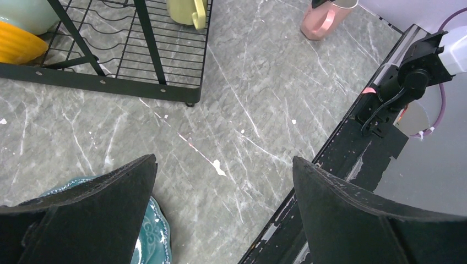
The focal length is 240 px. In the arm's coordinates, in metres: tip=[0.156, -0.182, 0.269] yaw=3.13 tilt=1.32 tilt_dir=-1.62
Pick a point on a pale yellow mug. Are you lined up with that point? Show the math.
Pale yellow mug: pixel (187, 10)
Where the gripper would land if it went straight down: (203, 209)
Offset right in the picture ≈ -0.056 m
Offset up in the picture ≈ 0.351 m
Picture right, in the arm's axes = (cos(yaw), sin(yaw)) = (cos(3.13), sin(3.13)) = (-1.000, 0.012)
Picture up, in the arm's axes = (-sin(yaw), cos(yaw)) = (-0.012, -1.000)
Move = offset right × picture right + offset up × picture up = -0.056 × (-1.000, 0.012) + 0.351 × (-0.012, -1.000) = (0.052, -0.352) m
Target = tip + move = (0.156, -0.182) + (0.052, -0.352) = (0.208, -0.534) m
Length of the move = √(0.052² + (-0.352)²) = 0.356 m
Lined up (within 0.02 m)? 0.356 ≥ 0.02, so no
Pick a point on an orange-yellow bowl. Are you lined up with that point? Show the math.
Orange-yellow bowl: pixel (23, 47)
Where the gripper would land if it went straight down: (203, 209)
Offset right in the picture ≈ -0.294 m
Offset up in the picture ≈ 0.222 m
Picture right, in the arm's axes = (cos(yaw), sin(yaw)) = (cos(3.13), sin(3.13)) = (-1.000, 0.012)
Picture up, in the arm's axes = (-sin(yaw), cos(yaw)) = (-0.012, -1.000)
Move = offset right × picture right + offset up × picture up = -0.294 × (-1.000, 0.012) + 0.222 × (-0.012, -1.000) = (0.291, -0.226) m
Target = tip + move = (0.156, -0.182) + (0.291, -0.226) = (0.447, -0.408) m
Length of the move = √(0.291² + (-0.226)²) = 0.368 m
Lined up (within 0.02 m)? 0.368 ≥ 0.02, so no
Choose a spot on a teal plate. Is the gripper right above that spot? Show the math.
Teal plate: pixel (153, 252)
Where the gripper would land if it went straight down: (203, 209)
Offset right in the picture ≈ -0.064 m
Offset up in the picture ≈ -0.062 m
Picture right, in the arm's axes = (cos(yaw), sin(yaw)) = (cos(3.13), sin(3.13)) = (-1.000, 0.012)
Picture up, in the arm's axes = (-sin(yaw), cos(yaw)) = (-0.012, -1.000)
Move = offset right × picture right + offset up × picture up = -0.064 × (-1.000, 0.012) + (-0.062) × (-0.012, -1.000) = (0.065, 0.061) m
Target = tip + move = (0.156, -0.182) + (0.065, 0.061) = (0.221, -0.121) m
Length of the move = √(0.065² + 0.061²) = 0.089 m
Lined up (within 0.02 m)? 0.089 ≥ 0.02, so no
